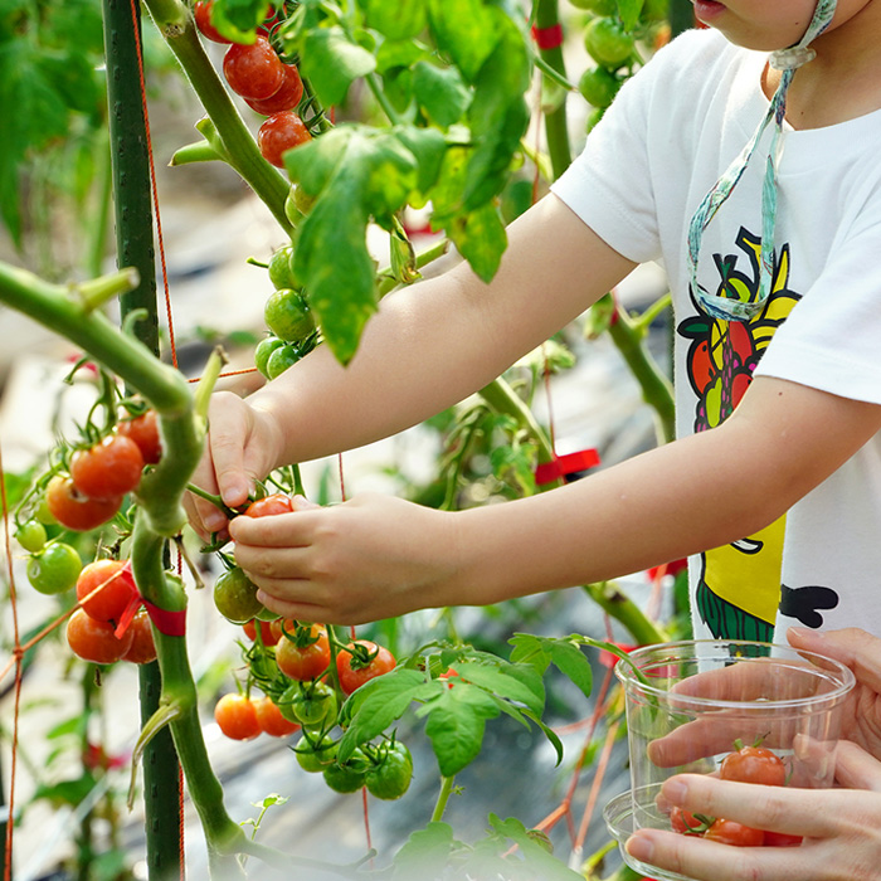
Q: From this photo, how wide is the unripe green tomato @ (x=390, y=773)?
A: Probably around 2.7 cm.
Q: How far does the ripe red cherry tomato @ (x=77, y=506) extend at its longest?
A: 2.6 cm, roughly.
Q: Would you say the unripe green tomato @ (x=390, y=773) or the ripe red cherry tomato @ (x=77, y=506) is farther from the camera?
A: The farther one is the unripe green tomato.
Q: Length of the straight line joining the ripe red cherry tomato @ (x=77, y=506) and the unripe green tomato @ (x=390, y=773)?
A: 24.2 cm or so.
